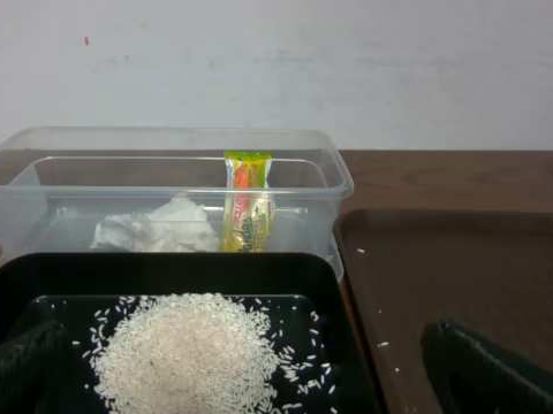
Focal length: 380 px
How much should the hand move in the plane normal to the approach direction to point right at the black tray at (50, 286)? left 17.1 centimeters; down 13.3 centimeters
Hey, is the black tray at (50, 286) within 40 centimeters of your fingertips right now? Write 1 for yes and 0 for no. 1
